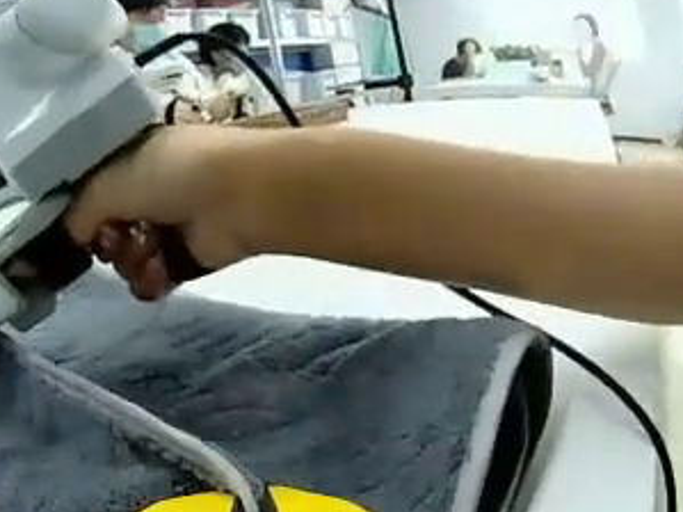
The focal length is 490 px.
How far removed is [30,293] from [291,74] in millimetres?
3864

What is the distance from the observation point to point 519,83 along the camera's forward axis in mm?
3052

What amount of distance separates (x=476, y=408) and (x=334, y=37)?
15.257 feet

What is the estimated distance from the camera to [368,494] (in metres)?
0.128

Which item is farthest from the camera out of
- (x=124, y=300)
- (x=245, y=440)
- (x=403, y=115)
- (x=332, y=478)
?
(x=403, y=115)

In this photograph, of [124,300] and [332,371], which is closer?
[332,371]

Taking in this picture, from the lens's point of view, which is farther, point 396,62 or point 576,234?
point 396,62

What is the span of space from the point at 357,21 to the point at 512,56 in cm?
189.8

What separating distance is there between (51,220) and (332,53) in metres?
4.713

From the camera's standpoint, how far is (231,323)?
242 mm

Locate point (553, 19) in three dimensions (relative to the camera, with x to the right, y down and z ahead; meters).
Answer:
(2.525, -2.632, 4.649)

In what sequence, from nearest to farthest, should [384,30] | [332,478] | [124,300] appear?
[332,478]
[124,300]
[384,30]

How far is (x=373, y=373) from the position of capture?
0.174 m

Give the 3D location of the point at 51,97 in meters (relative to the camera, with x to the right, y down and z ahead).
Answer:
(-0.103, -0.060, 0.147)

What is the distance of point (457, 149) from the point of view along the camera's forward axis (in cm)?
16.5

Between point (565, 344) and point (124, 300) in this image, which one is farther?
point (124, 300)

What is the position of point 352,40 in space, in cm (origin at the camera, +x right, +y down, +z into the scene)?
(18.9, -218.4, 459.3)

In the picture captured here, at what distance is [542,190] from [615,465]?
0.335 feet

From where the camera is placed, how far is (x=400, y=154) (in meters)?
0.163

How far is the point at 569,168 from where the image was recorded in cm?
16.4

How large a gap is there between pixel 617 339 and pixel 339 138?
17.4 cm

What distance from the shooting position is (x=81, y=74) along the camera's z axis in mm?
151

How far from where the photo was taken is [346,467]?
0.462 feet
